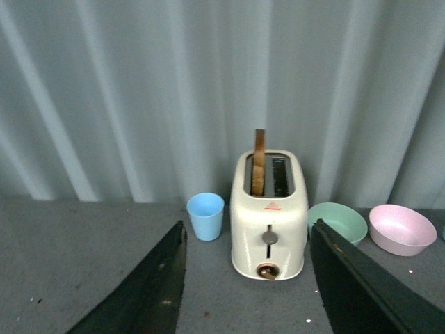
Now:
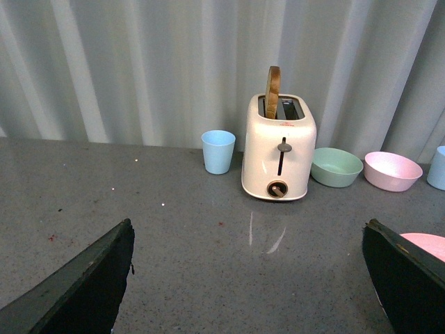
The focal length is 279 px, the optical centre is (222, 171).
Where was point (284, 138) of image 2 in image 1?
[270, 225]
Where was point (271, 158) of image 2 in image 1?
[258, 243]
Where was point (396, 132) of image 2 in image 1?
[405, 179]
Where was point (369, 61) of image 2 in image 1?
[369, 109]
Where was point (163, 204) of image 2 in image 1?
hidden
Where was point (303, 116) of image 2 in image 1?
[293, 189]
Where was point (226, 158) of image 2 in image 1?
[215, 226]
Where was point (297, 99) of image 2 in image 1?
[289, 158]
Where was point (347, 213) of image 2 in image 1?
hidden
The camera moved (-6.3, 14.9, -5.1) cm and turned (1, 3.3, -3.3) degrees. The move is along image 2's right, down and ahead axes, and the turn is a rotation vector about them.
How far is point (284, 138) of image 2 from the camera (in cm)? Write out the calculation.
In image 1: (270, 225)
Lens distortion: small
Corrected for the turn = (270, 225) rotated by (-1, -3.3, 3.3) degrees = (250, 232)
Disparity in y = 232 - 138 = 94 px
Pixels from centre = 232 - 171 = 61 px
Depth = (focal length * move down - pixels from centre * move ahead) / disparity = (279 * 14.9 - 61 * (-5.1)) / 94 = (4157.1 - (-311.1)) / 94 = 4468.2 / 94 = 47.5 cm
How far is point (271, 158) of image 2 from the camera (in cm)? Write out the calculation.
In image 1: (258, 243)
Lens distortion: small
Corrected for the turn = (258, 243) rotated by (-1, -3.3, 3.3) degrees = (238, 249)
Disparity in y = 249 - 158 = 91 px
Pixels from centre = 249 - 171 = 78 px
Depth = (focal length * move down - pixels from centre * move ahead) / disparity = (279 * 14.9 - 78 * (-5.1)) / 91 = (4157.1 - (-397.8)) / 91 = 4554.9 / 91 = 50.1 cm
